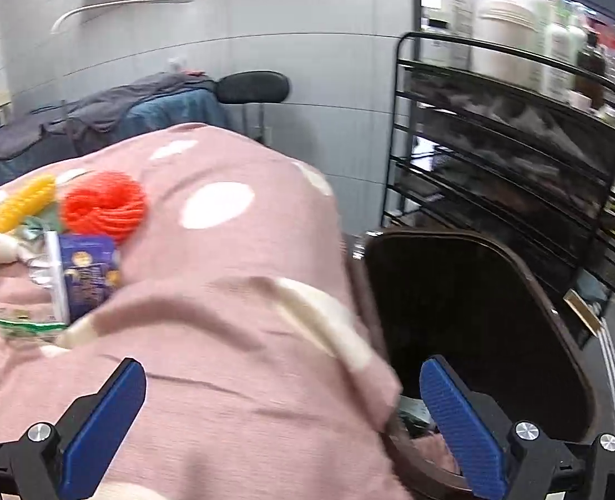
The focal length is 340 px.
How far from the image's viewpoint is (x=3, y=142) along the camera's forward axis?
1066 millimetres

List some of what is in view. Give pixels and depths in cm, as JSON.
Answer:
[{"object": "dark brown bin", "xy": [471, 307], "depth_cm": 41.7}, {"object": "cup", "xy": [87, 273], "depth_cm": 22.4}]

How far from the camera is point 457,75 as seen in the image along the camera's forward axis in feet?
1.753

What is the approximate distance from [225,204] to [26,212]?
22.2 centimetres

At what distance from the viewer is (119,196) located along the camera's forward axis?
30.4 cm

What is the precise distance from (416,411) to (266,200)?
383 millimetres

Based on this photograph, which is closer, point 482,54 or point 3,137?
point 482,54

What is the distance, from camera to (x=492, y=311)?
1.251 feet

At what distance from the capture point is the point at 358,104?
3.991 ft

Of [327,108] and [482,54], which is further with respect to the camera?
[327,108]

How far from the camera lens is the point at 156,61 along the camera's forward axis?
1.378 meters

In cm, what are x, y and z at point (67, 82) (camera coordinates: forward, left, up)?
(161.4, 152.1, 112.1)

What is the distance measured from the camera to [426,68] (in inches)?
23.15

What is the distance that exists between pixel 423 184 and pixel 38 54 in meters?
2.615

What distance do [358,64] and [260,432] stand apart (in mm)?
1276

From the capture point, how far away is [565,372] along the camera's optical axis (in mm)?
239

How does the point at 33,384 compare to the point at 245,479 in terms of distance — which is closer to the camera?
the point at 245,479

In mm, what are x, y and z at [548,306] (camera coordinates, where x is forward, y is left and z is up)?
(289, -253, -54)
